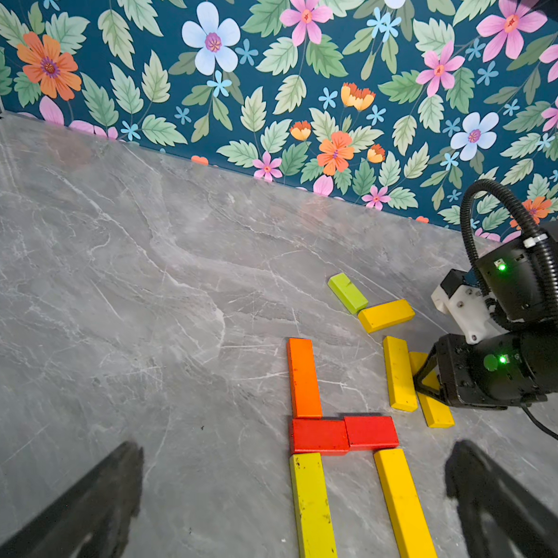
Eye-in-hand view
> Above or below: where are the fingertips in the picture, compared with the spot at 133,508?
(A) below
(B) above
B
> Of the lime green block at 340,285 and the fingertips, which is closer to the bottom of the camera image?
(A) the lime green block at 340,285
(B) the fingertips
B
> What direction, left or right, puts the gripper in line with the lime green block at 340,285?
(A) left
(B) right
B
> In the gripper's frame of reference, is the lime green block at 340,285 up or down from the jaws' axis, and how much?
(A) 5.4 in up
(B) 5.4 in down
B
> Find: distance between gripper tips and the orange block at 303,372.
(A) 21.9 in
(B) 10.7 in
B
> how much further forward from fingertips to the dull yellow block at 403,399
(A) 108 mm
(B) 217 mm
B
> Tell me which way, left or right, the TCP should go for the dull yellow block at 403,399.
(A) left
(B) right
B
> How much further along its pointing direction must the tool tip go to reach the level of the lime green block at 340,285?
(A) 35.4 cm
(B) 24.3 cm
A
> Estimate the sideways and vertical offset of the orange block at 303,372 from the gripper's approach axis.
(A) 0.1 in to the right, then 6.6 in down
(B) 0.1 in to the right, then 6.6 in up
A
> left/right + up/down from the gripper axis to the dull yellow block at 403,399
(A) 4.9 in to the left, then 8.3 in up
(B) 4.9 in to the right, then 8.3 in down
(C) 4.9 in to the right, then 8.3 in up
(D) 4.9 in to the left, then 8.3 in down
B
